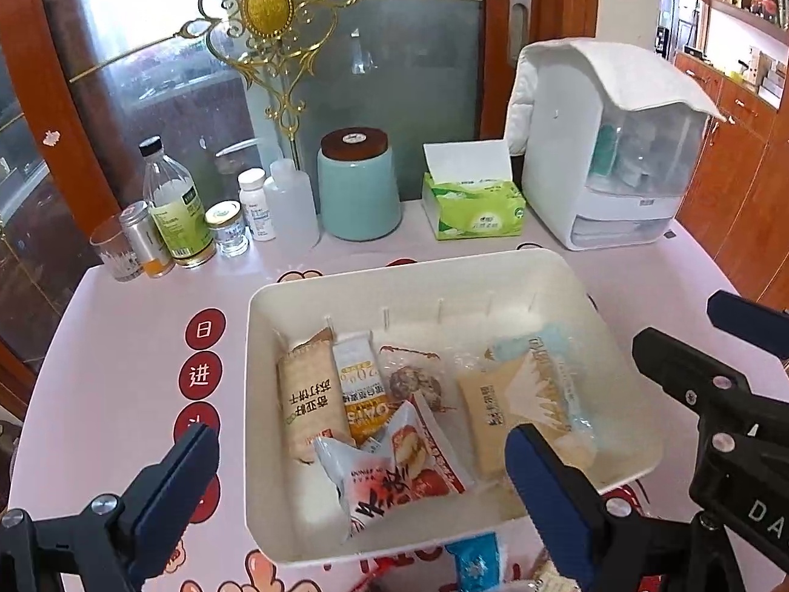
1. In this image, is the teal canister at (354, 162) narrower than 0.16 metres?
yes
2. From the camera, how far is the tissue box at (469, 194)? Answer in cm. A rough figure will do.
around 45 centimetres
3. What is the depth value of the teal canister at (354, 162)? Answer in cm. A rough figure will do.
around 42 centimetres
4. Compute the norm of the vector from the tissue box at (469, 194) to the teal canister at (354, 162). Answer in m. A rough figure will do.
around 0.16 metres
